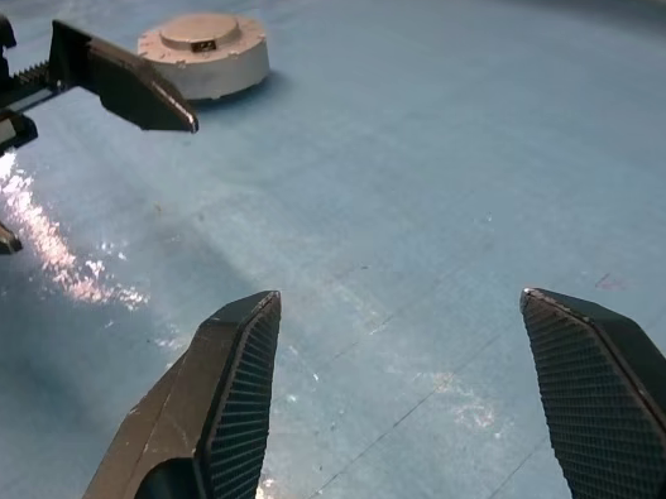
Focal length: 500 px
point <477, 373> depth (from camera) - 21.1 cm.
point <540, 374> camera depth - 9.5 cm.
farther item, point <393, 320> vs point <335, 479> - Point <393, 320>.
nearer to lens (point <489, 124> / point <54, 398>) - Point <54, 398>.
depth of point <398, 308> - 24.1 cm.
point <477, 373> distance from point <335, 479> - 7.4 cm.
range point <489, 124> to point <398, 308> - 19.6 cm.
